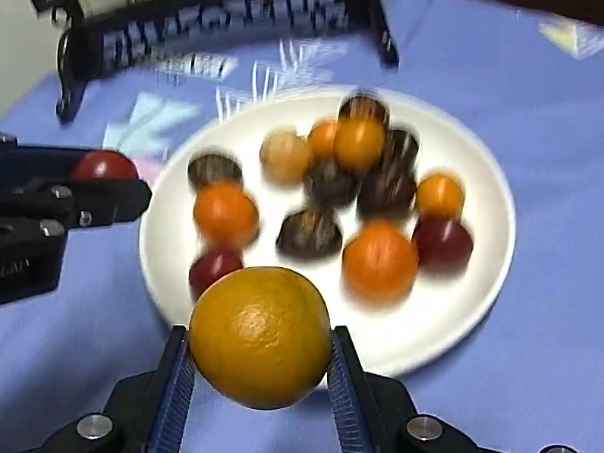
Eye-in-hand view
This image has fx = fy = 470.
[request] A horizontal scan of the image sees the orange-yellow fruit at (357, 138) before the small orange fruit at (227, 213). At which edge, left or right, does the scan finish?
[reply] left
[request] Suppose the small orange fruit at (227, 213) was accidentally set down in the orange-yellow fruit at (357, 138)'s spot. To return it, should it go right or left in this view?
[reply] left
